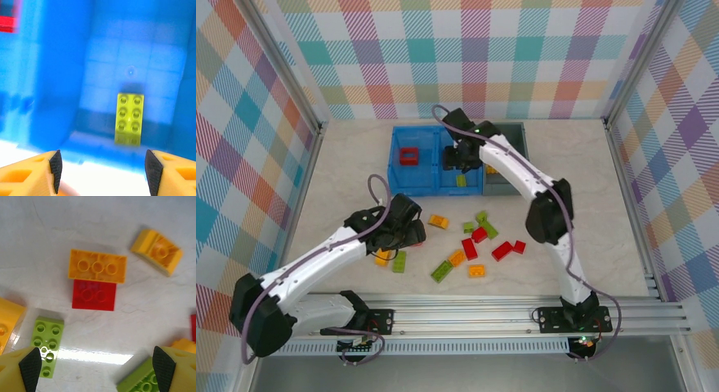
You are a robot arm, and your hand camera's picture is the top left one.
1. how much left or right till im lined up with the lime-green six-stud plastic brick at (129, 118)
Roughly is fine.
right: 33 millimeters
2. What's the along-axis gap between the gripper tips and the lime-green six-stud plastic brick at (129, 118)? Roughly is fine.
98 millimeters
